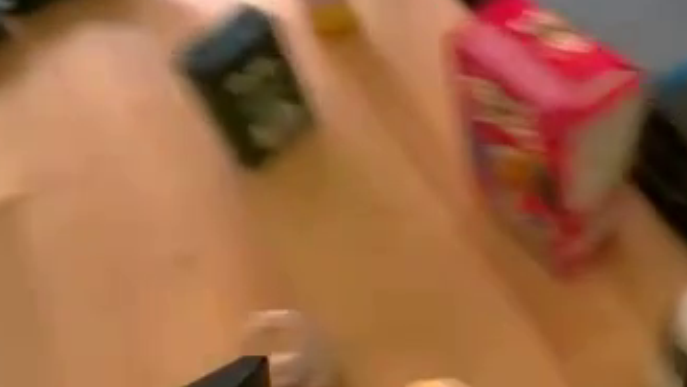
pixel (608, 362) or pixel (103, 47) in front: pixel (608, 362)
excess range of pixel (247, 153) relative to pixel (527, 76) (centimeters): 16.0
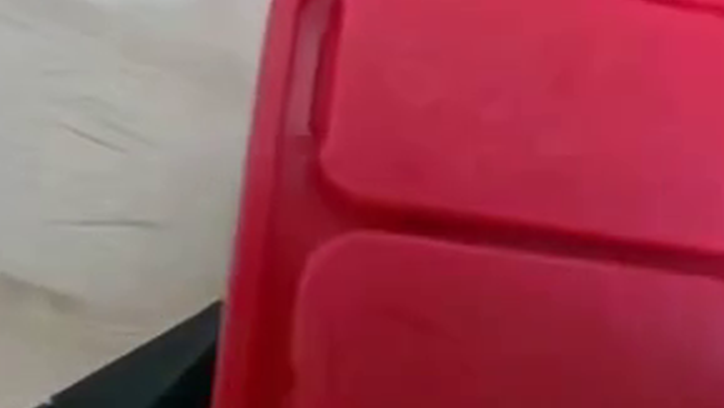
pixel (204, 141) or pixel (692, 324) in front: pixel (692, 324)
